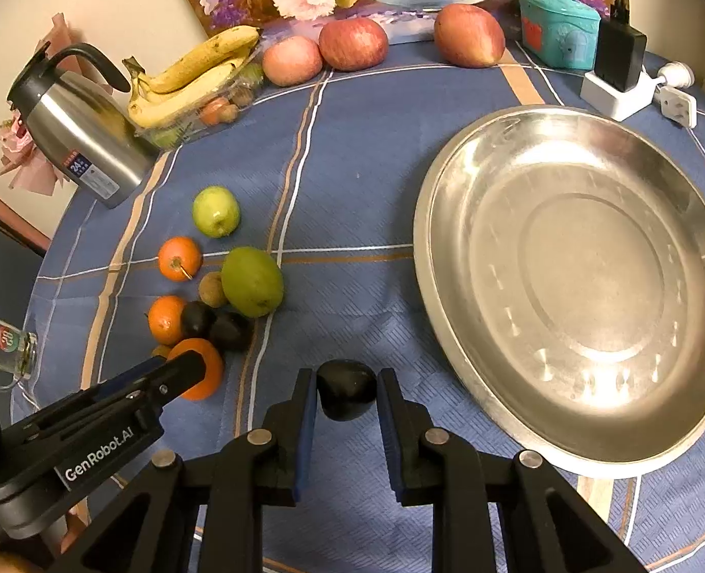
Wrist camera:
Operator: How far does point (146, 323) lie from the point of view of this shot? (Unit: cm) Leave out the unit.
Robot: 23.1
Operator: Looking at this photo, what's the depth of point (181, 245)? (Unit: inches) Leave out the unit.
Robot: 8.5
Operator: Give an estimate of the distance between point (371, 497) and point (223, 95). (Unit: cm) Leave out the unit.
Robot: 40.3
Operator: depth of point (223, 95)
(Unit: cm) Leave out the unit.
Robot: 29.4
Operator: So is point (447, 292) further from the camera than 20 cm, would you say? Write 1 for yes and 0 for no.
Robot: 0
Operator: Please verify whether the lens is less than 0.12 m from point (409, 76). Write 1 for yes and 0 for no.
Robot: 0
